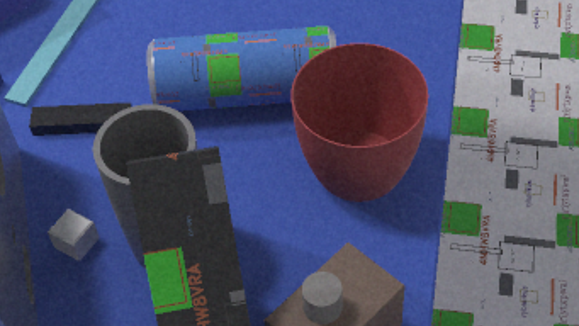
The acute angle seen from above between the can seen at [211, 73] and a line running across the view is 4 degrees.
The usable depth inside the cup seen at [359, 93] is 7.7 cm.
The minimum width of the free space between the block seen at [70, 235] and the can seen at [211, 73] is 10.0 cm.
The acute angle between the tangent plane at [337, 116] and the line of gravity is 16 degrees.
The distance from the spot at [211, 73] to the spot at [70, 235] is 14.9 cm.
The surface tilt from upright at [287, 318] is 90 degrees.
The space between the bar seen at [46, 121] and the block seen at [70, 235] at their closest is 8.1 cm.
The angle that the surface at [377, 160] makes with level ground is 87 degrees.
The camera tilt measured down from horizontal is 53 degrees.
